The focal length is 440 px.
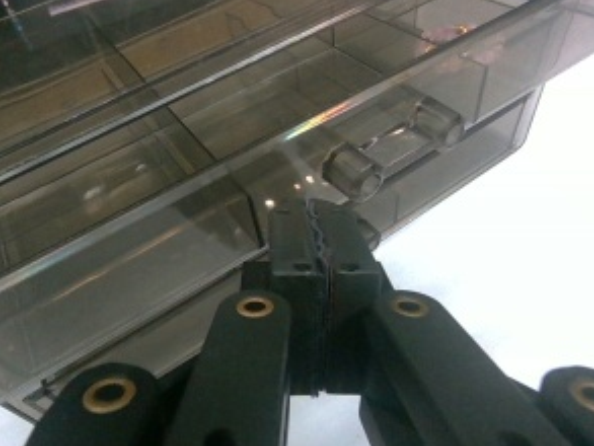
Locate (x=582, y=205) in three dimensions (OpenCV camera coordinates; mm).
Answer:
(122, -7, 197)

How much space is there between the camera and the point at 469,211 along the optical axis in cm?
20.0

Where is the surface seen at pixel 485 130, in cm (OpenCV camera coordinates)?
(7.9, -3.9, 19.2)

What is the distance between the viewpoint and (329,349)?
0.08 m

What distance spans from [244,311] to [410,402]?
0.03 m

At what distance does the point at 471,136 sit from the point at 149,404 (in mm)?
171

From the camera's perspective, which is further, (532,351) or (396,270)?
(396,270)

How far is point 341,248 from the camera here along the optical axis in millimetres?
84

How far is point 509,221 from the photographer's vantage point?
0.20 m

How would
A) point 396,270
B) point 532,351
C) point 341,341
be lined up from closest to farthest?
point 341,341
point 532,351
point 396,270

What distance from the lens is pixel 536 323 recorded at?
166mm

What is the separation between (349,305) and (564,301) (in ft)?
0.43

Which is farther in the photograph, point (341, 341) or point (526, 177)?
point (526, 177)

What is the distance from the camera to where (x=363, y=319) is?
3.05 inches

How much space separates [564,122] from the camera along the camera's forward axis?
231 millimetres

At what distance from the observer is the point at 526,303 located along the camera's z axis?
0.562ft

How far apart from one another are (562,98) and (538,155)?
0.05 m

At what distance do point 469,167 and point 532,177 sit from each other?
0.03m

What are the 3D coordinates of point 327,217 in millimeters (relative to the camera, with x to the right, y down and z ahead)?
(6, -1, 97)

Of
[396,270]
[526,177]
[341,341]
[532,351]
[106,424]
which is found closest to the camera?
[106,424]

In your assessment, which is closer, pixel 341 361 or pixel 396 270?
pixel 341 361

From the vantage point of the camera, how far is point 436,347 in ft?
0.21

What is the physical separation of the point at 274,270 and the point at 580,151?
0.659 ft
